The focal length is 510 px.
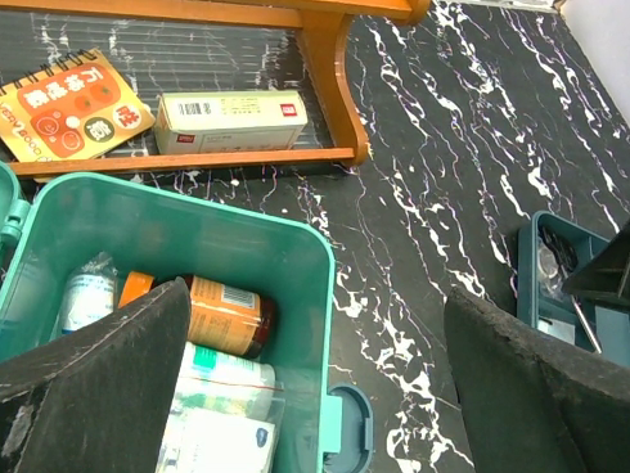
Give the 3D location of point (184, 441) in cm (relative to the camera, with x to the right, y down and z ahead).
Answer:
(-6.9, 10.9, 26.7)

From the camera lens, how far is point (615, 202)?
0.618 metres

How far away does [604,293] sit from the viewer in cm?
42.5

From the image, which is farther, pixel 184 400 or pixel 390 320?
pixel 390 320

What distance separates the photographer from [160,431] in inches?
4.98

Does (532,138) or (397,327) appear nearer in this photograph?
(397,327)

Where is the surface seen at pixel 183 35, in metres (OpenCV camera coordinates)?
(-0.127, -0.194, 0.484)

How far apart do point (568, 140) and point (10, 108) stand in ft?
2.015

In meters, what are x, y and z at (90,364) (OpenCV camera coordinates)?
(-0.040, 0.023, 0.089)

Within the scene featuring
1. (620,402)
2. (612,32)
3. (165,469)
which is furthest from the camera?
(612,32)

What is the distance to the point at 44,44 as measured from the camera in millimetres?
425

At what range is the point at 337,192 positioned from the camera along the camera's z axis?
1.537 ft

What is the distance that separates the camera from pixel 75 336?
10.2 centimetres

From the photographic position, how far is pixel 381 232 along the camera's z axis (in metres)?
0.467

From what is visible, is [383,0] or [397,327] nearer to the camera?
[383,0]

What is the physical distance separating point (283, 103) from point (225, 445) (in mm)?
263

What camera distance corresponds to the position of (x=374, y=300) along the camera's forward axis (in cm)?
43.3

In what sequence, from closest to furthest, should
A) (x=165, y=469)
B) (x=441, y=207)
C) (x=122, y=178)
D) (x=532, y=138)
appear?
(x=165, y=469) → (x=122, y=178) → (x=441, y=207) → (x=532, y=138)

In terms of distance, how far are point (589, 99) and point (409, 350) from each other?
0.507 metres

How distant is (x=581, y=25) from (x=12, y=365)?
949 mm

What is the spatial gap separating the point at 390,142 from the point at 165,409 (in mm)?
434

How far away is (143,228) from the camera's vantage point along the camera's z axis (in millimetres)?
298

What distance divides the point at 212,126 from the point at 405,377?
250 mm
